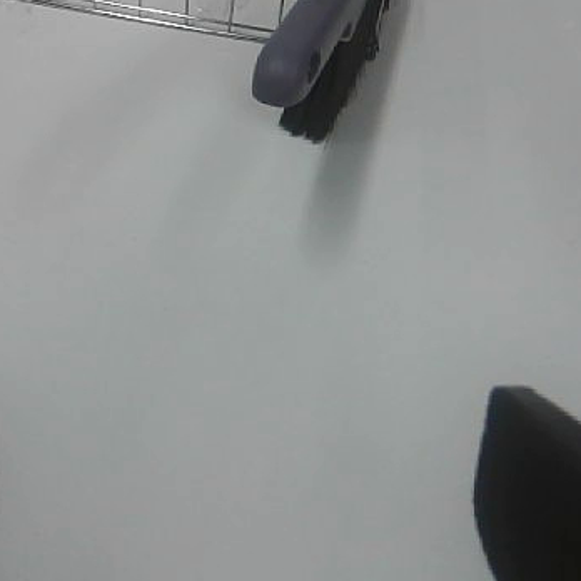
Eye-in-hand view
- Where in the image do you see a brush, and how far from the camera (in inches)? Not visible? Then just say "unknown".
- (x=329, y=0), 17.9 in
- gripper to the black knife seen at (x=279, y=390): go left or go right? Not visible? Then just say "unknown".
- unknown
